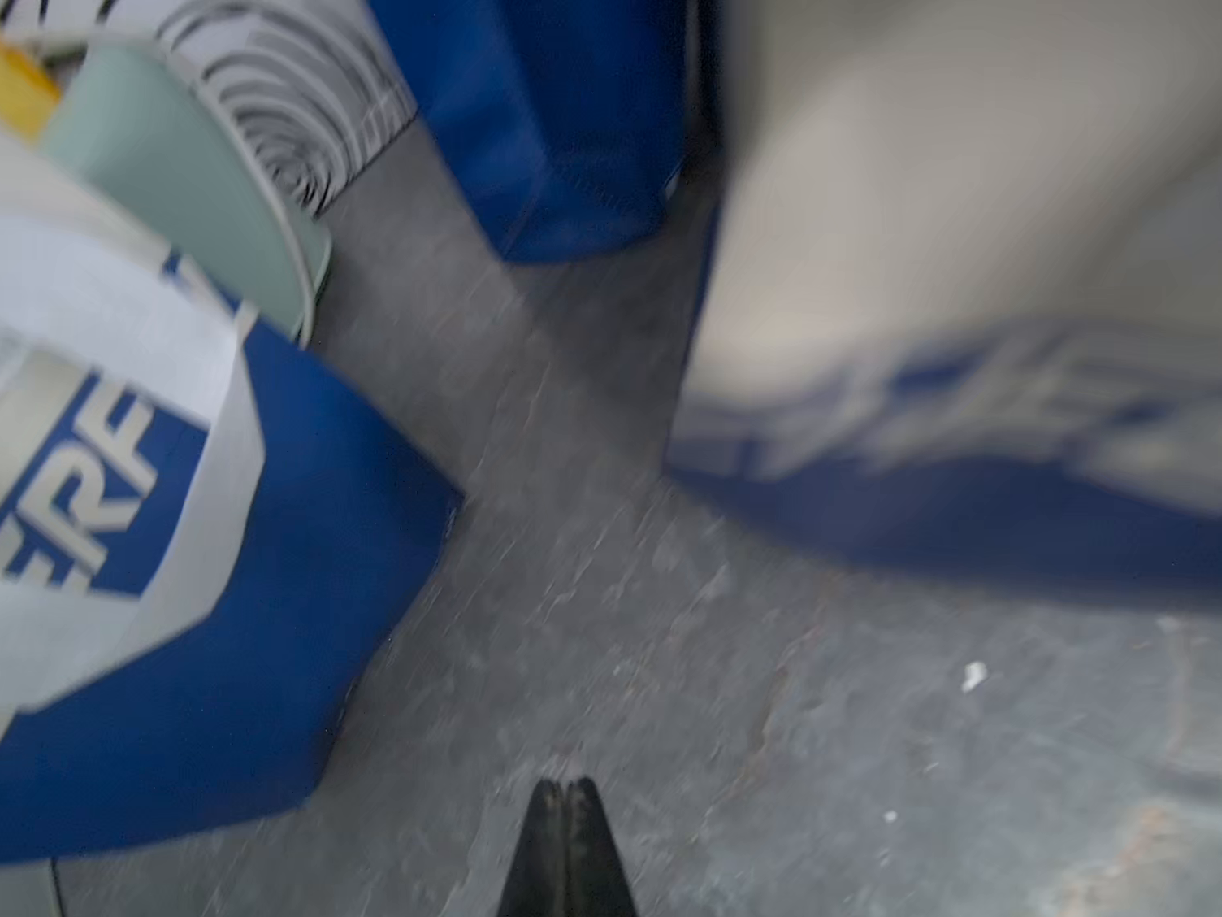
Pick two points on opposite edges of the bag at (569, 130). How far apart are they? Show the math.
True size ≈ 13.4 cm
Edge pixels: (431, 130), (683, 130)
Size in pixels = 683 - 431 = 252 px
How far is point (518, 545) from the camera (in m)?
0.311
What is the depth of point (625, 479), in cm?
30.3
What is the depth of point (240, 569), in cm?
20.5
